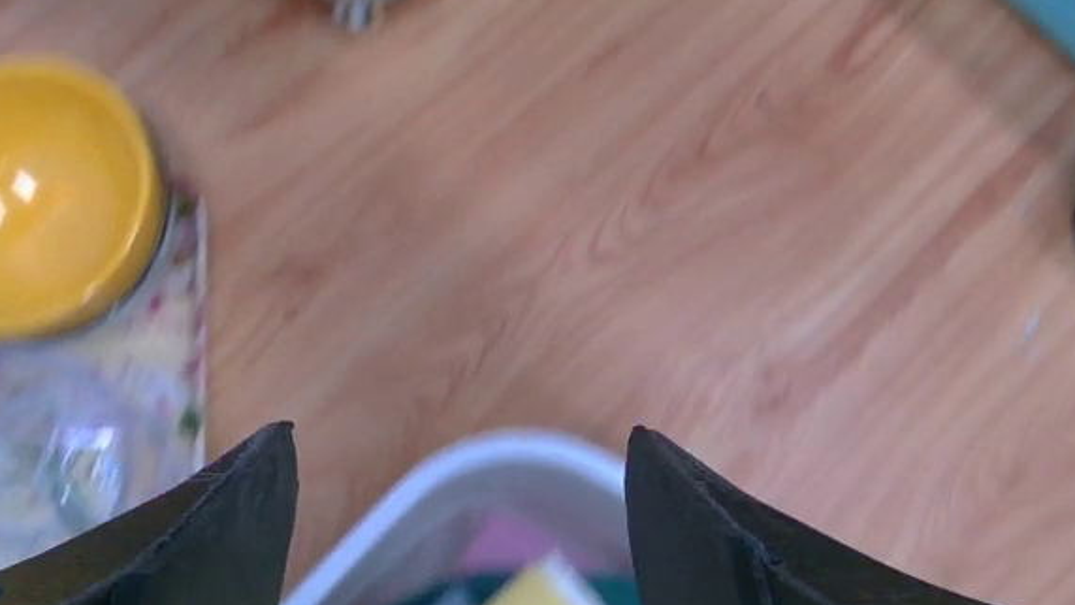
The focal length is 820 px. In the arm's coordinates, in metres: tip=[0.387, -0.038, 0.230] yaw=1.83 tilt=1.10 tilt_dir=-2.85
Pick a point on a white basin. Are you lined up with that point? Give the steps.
White basin: at (482, 474)
Going straight down, the gripper lands at: (485, 481)
Error right in the picture ≈ 0.000 m
Error up in the picture ≈ 0.002 m
Picture right, in the arm's axes = (cos(yaw), sin(yaw)) = (cos(1.83), sin(1.83)) = (-0.256, 0.967)
Picture up, in the arm's axes = (-sin(yaw), cos(yaw)) = (-0.967, -0.256)
Move = error right * picture right + error up * picture up = 0.000 * (-0.256, 0.967) + 0.002 * (-0.967, -0.256) = (-0.002, -0.001) m
Target = tip + move = (0.387, -0.038) + (-0.002, -0.001) = (0.385, -0.039) m
Distance to move = sqrt((-0.002)^2 + (-0.001)^2) = 0.002 m
Lined up (within 0.02 m)? 0.002 < 0.02, so yes
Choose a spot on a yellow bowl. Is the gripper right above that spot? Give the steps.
Yellow bowl: at (8, 196)
Going straight down, the gripper lands at: (485, 481)
Error right in the picture ≈ -0.198 m
Error up in the picture ≈ 0.115 m
Picture right, in the arm's axes = (cos(yaw), sin(yaw)) = (cos(1.83), sin(1.83)) = (-0.256, 0.967)
Picture up, in the arm's axes = (-sin(yaw), cos(yaw)) = (-0.967, -0.256)
Move = error right * picture right + error up * picture up = -0.198 * (-0.256, 0.967) + 0.115 * (-0.967, -0.256) = (-0.061, -0.221) m
Target = tip + move = (0.387, -0.038) + (-0.061, -0.221) = (0.326, -0.259) m
Distance to move = sqrt((-0.061)^2 + (-0.221)^2) = 0.229 m
Lined up (within 0.02 m)? 0.229 >= 0.02, so no
